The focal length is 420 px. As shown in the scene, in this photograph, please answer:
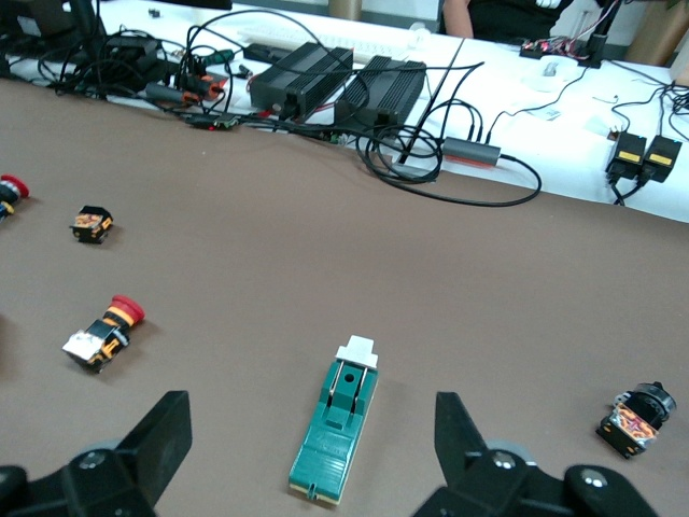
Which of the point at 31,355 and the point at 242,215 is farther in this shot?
the point at 242,215

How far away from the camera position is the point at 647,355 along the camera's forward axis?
45.1 centimetres

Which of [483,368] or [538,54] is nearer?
[483,368]

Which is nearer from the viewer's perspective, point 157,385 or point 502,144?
point 157,385

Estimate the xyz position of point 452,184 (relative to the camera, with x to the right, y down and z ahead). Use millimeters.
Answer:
(166, -124, 659)

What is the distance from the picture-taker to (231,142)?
2.387 feet

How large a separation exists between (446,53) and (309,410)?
1.010 meters

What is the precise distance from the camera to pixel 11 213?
57.8 centimetres

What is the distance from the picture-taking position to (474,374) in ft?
1.415

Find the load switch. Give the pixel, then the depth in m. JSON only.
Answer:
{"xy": [336, 432], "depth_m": 0.354}

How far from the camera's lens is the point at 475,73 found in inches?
39.05

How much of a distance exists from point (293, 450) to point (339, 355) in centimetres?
9.3

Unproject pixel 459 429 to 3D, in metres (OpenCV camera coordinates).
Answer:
(0.033, 0.049, 0.122)

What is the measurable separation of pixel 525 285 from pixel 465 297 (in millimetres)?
82

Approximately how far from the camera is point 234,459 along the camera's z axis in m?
0.366

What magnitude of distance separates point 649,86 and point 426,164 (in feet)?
2.256

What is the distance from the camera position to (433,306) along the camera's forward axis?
19.34 inches

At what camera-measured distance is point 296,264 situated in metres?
0.532
